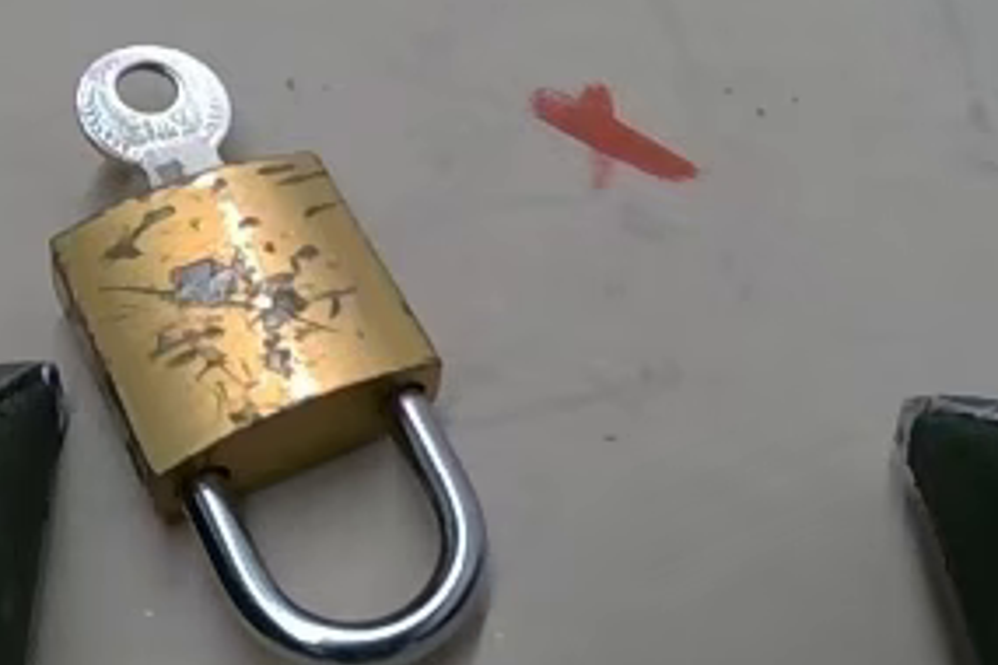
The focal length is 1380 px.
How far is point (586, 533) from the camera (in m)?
0.108
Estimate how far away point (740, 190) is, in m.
0.129
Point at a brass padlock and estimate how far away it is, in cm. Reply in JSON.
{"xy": [250, 316], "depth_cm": 10.4}
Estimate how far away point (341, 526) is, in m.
0.107
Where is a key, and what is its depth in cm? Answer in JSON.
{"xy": [145, 106], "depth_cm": 12.5}
